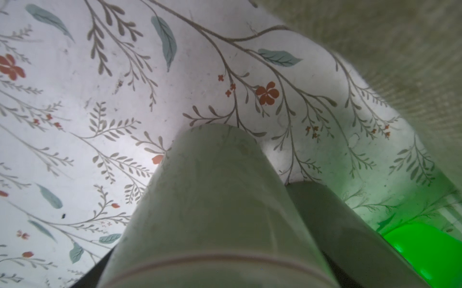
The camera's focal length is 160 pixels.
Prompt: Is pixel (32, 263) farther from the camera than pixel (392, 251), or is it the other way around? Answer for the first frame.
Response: Pixel (32, 263).

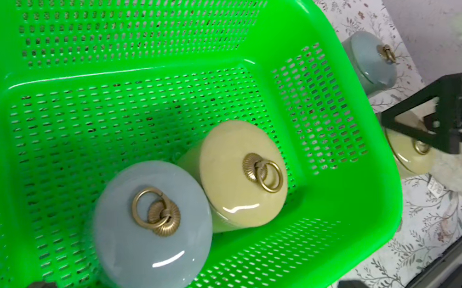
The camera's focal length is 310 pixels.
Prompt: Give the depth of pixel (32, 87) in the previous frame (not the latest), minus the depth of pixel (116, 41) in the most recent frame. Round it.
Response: -0.16 m.

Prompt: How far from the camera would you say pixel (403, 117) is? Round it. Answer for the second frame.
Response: Approximately 0.37 m.

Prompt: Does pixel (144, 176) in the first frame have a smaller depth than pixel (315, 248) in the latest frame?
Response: Yes.

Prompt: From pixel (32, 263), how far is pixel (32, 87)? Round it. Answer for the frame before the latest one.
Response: Approximately 0.18 m.

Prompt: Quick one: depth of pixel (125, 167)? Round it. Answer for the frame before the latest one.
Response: Approximately 0.13 m.

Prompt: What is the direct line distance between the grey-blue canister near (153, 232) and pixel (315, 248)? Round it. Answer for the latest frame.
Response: Approximately 0.14 m.

